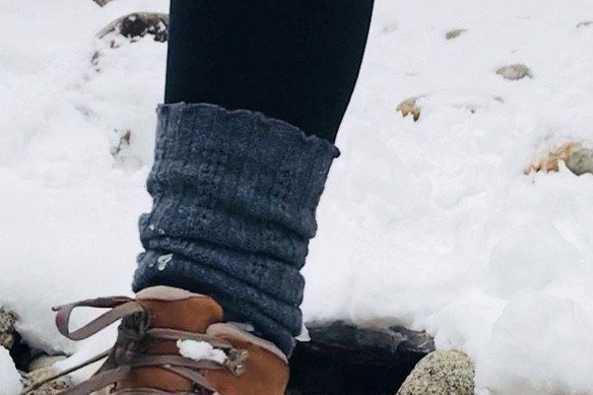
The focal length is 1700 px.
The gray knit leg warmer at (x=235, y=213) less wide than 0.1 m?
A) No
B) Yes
A
